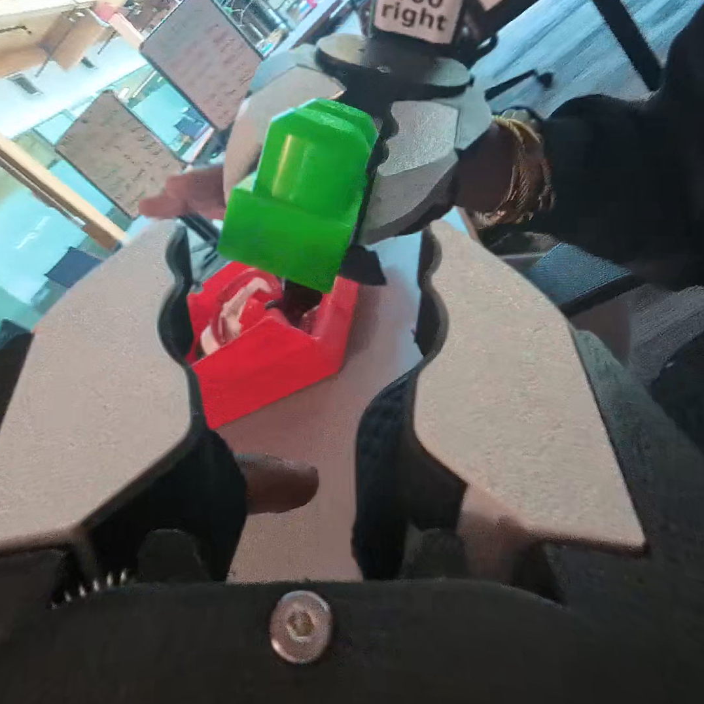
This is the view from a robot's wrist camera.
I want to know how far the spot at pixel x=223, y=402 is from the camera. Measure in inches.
roughly 24.2 in

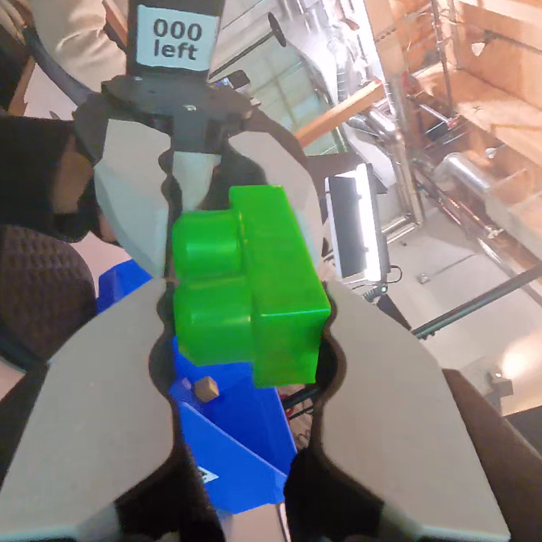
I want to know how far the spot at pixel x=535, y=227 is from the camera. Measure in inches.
roughly 152.5 in

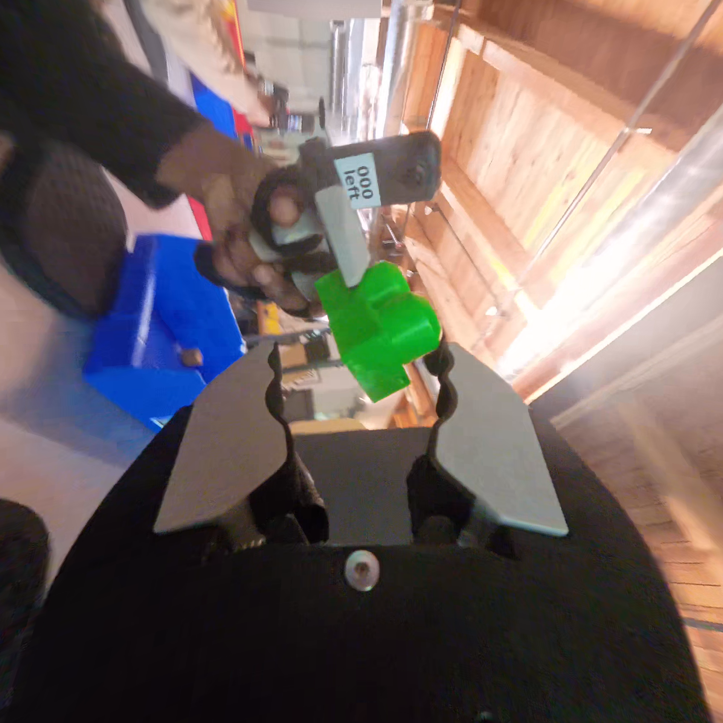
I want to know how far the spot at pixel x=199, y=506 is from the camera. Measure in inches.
roughly 2.5 in

